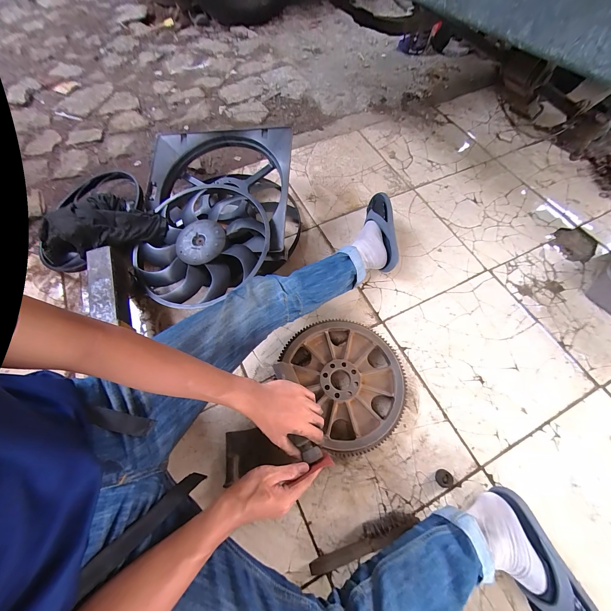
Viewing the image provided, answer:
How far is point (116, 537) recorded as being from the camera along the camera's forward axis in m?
0.322

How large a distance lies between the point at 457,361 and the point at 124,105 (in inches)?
63.49

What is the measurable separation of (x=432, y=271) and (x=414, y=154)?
0.563 meters

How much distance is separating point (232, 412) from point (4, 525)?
0.435m

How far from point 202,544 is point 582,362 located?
0.957 m

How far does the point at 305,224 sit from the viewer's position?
3.002 feet

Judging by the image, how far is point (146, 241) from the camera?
74.7 cm

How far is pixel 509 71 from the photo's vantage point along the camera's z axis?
55.1 centimetres

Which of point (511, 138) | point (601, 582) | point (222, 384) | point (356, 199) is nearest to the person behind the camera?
point (222, 384)

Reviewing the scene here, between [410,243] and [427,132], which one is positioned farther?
[427,132]

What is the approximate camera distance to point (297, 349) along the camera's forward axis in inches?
26.42

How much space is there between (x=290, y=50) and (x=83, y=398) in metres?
1.667

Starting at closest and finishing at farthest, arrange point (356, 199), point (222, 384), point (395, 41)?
1. point (222, 384)
2. point (356, 199)
3. point (395, 41)

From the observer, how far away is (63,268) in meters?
0.768

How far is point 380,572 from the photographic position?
401 mm

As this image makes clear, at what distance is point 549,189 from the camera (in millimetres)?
991

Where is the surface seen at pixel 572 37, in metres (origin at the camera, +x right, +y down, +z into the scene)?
(0.401, -0.402, 0.396)

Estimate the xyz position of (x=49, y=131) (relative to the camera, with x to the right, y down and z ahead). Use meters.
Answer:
(-0.995, -0.675, 1.026)

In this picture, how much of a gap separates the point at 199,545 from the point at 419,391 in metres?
0.556

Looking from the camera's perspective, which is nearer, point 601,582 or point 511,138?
point 601,582

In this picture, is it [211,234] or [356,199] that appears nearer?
[211,234]

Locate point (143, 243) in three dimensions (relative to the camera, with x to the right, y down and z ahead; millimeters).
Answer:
(-459, -175, 748)

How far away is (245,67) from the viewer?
1.306 meters
